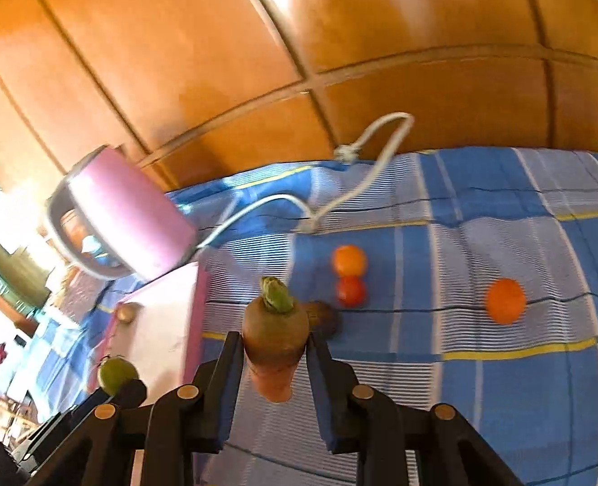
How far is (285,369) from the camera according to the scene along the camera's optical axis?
4.42 inches

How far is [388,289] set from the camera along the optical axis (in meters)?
0.262

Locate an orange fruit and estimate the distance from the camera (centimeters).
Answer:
(349, 260), 27.7 centimeters

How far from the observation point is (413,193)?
338 mm

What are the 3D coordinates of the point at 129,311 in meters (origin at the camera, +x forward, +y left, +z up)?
(0.384, 0.276, -0.110)

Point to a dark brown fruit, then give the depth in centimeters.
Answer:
(325,316), 24.3 centimeters

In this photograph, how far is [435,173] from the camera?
345 mm

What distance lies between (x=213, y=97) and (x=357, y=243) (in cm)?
33.7

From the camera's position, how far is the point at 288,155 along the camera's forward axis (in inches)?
18.38

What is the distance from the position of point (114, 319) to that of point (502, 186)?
599 mm

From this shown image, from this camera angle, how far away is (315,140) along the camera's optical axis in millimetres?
435

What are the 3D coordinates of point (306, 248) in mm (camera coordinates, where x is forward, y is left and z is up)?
(334, -9, -6)

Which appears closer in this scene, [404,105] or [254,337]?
[254,337]

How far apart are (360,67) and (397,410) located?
406 millimetres

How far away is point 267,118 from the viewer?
1.389ft

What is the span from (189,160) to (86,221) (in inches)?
9.91

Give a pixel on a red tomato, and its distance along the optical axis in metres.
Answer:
(351, 292), 0.256 metres

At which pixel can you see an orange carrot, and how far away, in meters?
(276, 334), 0.103 meters

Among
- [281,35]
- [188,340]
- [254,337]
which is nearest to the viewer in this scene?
[254,337]

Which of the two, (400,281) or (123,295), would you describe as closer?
(400,281)

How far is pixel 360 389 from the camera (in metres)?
0.077
